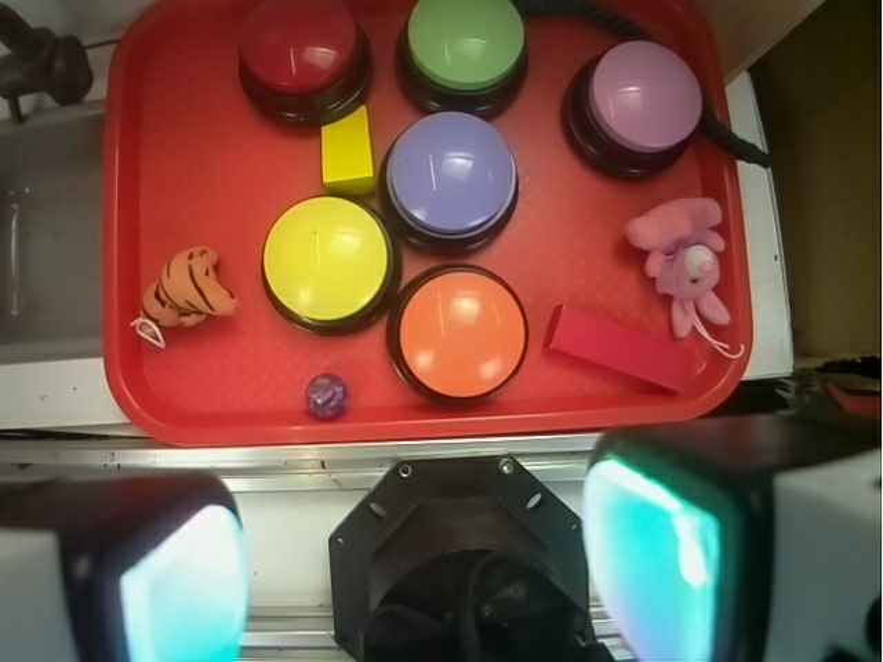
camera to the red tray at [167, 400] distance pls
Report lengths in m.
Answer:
0.283 meters
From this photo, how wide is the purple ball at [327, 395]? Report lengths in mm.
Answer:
24 millimeters
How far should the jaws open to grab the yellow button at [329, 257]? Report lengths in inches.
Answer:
3.1 inches
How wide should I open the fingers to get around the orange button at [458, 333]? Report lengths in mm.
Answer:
79 millimeters
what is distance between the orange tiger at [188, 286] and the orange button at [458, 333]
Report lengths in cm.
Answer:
15.1 centimeters
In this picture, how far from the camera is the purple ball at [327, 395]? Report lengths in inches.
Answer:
10.6 inches
